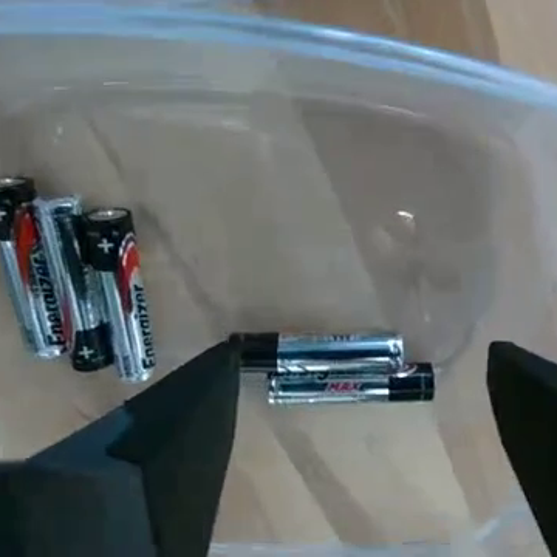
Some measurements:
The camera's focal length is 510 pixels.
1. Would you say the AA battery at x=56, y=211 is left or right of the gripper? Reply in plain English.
That's left.
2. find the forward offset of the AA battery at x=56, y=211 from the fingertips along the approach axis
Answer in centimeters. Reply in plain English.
Looks like 1.3 centimeters.
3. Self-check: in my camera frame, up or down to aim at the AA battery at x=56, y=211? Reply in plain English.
Should be up.
